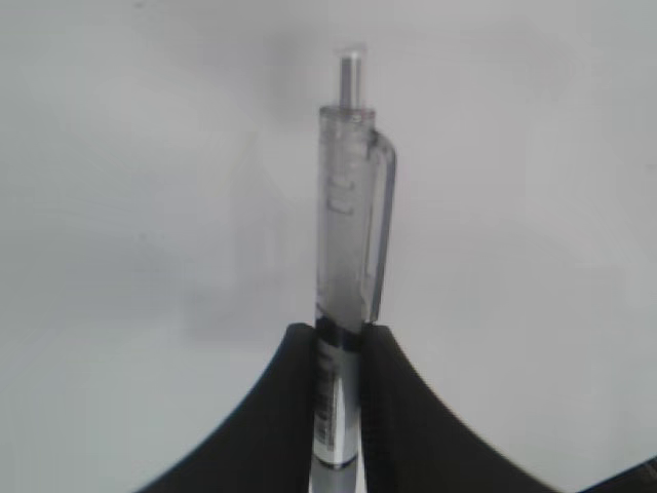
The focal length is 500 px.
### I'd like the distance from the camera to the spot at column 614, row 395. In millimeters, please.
The depth is 204 mm.

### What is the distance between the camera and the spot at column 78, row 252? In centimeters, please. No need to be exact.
15 cm.

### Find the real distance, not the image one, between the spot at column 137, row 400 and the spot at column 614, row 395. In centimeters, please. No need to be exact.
Roughly 18 cm in a straight line.

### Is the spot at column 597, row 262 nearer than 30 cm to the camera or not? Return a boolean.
true

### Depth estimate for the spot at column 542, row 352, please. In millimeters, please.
Maybe 191 mm.

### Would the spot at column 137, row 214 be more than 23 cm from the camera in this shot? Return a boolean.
false

